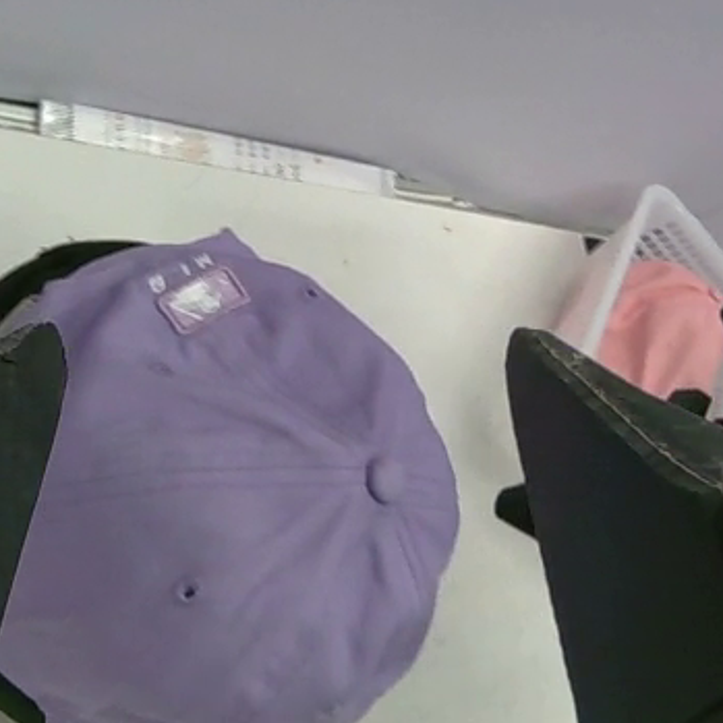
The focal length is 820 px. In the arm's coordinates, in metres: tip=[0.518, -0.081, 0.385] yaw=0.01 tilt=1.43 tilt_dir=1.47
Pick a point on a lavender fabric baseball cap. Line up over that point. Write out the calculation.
Lavender fabric baseball cap: pixel (243, 496)
Going straight down, the gripper lands at: (71, 467)
Gap right in the image ≈ 0.046 m
Gap up in the image ≈ -0.005 m
Image right, in the arm's axes = (cos(yaw), sin(yaw)) = (cos(0.01), sin(0.01)) = (1.000, 0.010)
Image up, in the arm's axes = (-sin(yaw), cos(yaw)) = (-0.010, 1.000)
Move = gap right × image right + gap up × image up = 0.046 × (1.000, 0.010) + (-0.005) × (-0.010, 1.000) = (0.046, -0.005) m
New position = tip + move = (0.518, -0.081) + (0.046, -0.005) = (0.564, -0.086) m
Distance to move = √(0.046² + (-0.005)²) = 0.046 m
Lined up before the move (within 0.02 m)? 0.046 ≥ 0.02, so no
